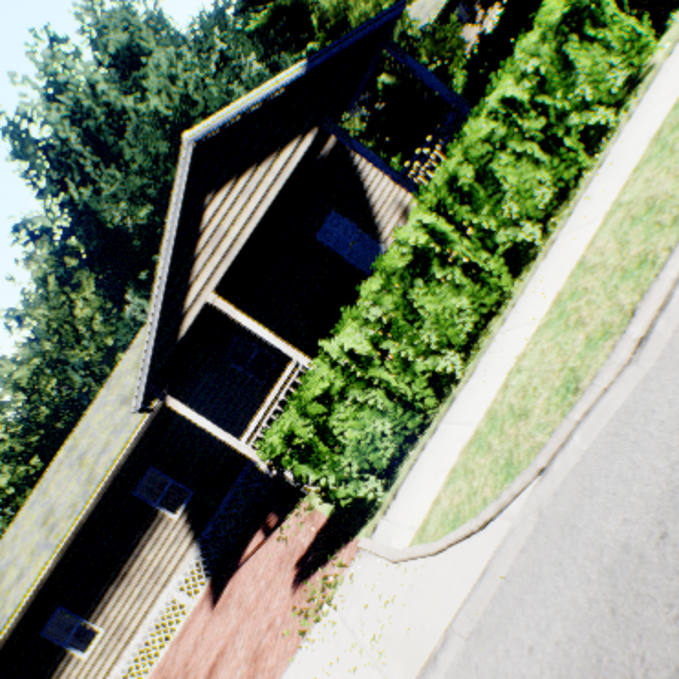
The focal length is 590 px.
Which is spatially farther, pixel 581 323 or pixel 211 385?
pixel 211 385

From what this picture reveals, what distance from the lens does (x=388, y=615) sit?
668 cm

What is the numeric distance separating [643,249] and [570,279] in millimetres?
1275

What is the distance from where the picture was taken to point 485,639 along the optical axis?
505 centimetres

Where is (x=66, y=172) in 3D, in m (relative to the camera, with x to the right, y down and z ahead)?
(-25.62, -15.15, 56.01)

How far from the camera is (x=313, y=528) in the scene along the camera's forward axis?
11455mm

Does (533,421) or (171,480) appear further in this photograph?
(171,480)

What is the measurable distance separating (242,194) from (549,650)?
11864mm

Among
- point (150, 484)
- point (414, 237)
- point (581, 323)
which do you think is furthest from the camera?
point (150, 484)

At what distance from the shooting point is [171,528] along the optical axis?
17219mm

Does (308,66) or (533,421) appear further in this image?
(308,66)

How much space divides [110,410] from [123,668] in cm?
833

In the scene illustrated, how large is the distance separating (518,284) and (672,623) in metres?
7.16

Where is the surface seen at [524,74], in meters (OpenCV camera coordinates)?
(3.00, -4.26, 10.77)

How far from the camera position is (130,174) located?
5101 cm

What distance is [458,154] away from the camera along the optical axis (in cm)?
1017

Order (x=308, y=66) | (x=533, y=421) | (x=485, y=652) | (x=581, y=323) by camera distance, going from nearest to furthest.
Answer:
1. (x=485, y=652)
2. (x=533, y=421)
3. (x=581, y=323)
4. (x=308, y=66)

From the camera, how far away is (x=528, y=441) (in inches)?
257

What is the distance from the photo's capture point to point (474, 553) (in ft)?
20.0

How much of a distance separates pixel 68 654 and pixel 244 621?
828 cm

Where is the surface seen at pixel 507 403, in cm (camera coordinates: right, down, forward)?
(211, 86, 756)

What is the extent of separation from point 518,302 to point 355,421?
3.11 meters

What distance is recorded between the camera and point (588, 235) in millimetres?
8849
